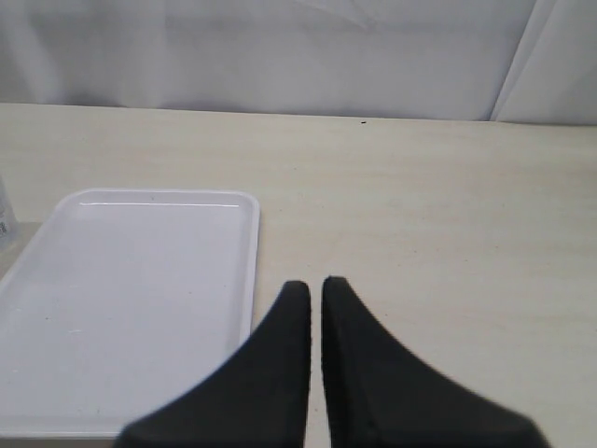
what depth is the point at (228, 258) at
384 mm
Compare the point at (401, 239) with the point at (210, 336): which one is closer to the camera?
the point at (210, 336)
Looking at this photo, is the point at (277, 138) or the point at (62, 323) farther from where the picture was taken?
the point at (277, 138)
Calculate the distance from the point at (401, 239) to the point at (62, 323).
274 mm
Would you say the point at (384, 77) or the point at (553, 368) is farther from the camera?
the point at (384, 77)
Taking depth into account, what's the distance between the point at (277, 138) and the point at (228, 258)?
228 mm
